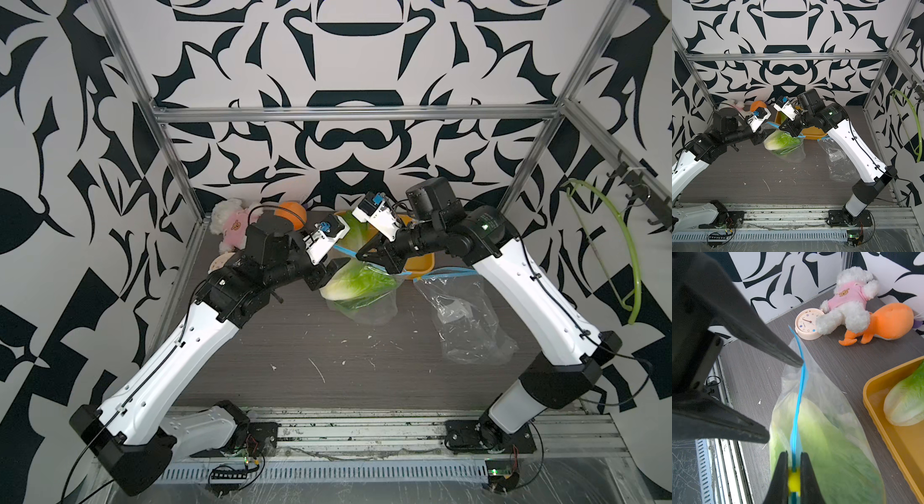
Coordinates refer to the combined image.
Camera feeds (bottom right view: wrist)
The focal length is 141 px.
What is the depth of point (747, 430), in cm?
9.6
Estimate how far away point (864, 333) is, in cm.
48.1
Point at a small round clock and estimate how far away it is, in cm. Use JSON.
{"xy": [808, 324], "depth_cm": 55.7}
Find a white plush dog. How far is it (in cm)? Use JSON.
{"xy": [849, 306], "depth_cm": 47.1}
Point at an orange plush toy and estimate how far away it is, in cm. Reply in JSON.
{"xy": [887, 322], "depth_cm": 43.3}
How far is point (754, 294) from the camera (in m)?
0.604
